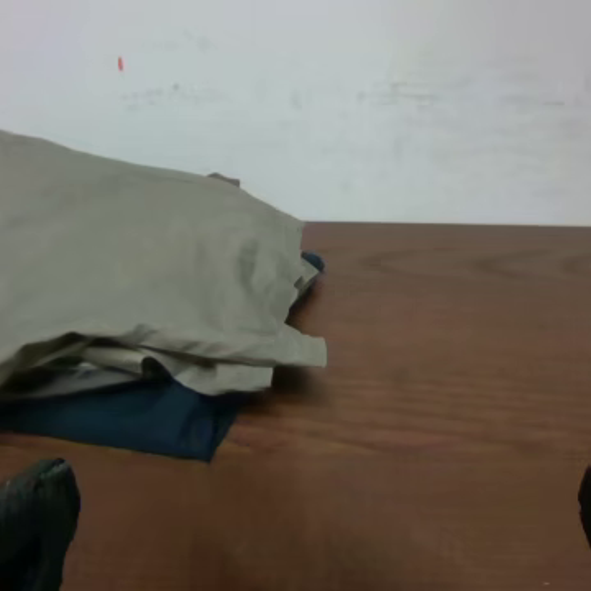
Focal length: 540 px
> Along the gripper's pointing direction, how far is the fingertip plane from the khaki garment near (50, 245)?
About 255 millimeters
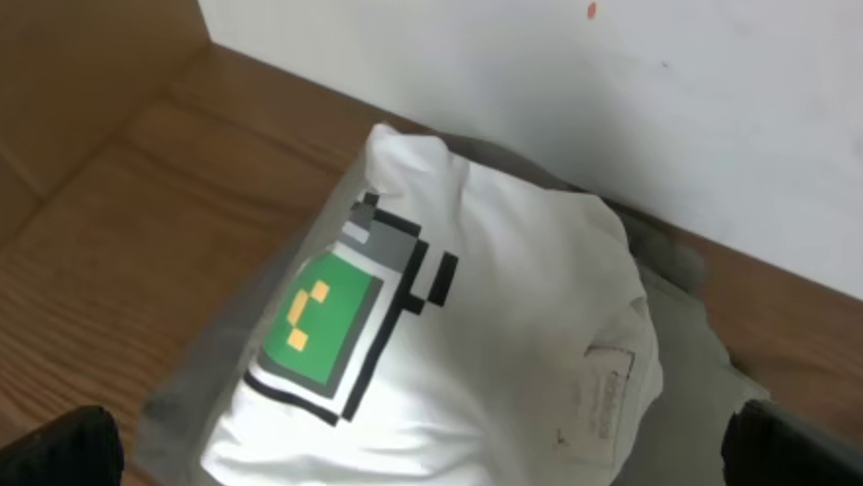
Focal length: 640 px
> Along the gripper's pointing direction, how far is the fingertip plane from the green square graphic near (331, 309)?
About 183 millimeters
